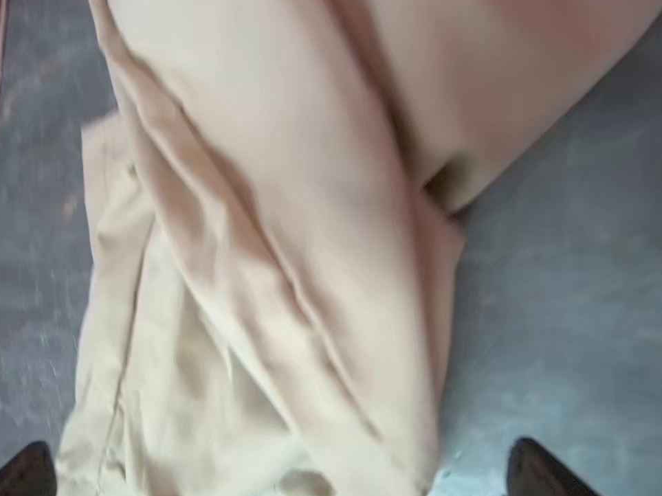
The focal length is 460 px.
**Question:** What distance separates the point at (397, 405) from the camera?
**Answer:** Around 0.15m.

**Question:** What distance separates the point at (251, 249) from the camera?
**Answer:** Around 0.18m.

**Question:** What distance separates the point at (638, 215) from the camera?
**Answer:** Around 0.18m.

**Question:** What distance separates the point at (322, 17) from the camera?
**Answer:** Around 0.14m.

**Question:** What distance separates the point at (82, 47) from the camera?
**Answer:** Around 0.30m.

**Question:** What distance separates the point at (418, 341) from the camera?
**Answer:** Around 0.15m.

